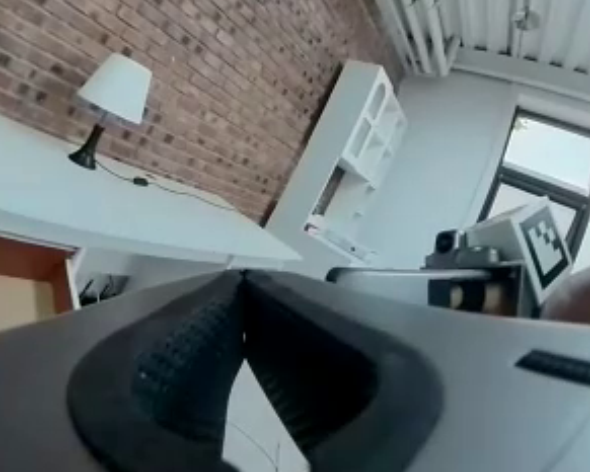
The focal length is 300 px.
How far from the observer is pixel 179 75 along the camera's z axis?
3.564 feet

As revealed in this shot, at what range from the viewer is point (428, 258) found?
0.283 metres

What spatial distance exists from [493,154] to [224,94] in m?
2.535

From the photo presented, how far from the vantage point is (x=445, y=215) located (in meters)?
2.709

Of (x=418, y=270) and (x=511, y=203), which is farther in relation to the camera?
(x=511, y=203)

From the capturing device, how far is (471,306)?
0.213 m

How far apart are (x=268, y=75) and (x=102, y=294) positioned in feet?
4.504

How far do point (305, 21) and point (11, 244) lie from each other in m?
1.733

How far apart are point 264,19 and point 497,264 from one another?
1.517 meters

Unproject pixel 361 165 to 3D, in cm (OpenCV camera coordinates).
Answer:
(48.8, -48.7, 219.2)

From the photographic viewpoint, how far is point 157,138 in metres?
1.178

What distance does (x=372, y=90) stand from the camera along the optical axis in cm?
180.2

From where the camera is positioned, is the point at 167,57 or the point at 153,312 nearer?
the point at 153,312

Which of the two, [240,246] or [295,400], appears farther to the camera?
[240,246]

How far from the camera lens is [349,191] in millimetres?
2586

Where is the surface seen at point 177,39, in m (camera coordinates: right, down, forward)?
(-0.461, -0.765, 0.982)

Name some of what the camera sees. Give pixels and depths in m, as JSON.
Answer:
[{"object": "drawer", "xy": [1, 286], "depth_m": 0.527}]

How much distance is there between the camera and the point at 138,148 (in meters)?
1.137
